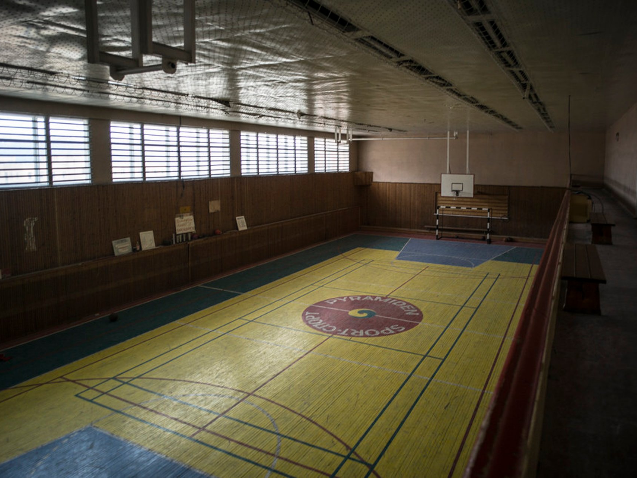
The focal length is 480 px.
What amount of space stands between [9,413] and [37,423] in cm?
56

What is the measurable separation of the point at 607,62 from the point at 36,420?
8187 mm

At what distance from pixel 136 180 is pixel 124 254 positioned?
79.5 inches

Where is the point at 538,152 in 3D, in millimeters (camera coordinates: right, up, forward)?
(8650, 3414, 19022)

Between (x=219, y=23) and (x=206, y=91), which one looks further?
(x=206, y=91)

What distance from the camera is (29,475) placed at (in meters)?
4.66

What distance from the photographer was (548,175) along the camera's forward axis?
18932mm

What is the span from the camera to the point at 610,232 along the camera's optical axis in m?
6.90

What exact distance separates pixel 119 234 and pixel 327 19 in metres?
7.90

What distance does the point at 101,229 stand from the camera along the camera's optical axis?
33.3 ft

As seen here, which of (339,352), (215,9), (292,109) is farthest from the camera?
(292,109)

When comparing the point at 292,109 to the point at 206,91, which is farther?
the point at 292,109

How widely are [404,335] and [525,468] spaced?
752cm

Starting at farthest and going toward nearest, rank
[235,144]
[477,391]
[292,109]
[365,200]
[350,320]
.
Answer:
[365,200] > [235,144] > [292,109] > [350,320] > [477,391]

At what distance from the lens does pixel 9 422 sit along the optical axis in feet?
18.6

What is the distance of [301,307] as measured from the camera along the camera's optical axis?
10.1m

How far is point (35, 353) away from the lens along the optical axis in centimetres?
778

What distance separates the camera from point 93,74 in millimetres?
6968

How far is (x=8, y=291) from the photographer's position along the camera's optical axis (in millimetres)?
8315

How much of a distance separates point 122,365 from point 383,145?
56.1 ft

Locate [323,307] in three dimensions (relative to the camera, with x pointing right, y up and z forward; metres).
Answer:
(0.11, -1.43, 10.13)

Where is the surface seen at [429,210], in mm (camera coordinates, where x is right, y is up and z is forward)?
(4711, 1201, 20437)

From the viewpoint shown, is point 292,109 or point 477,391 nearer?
point 477,391
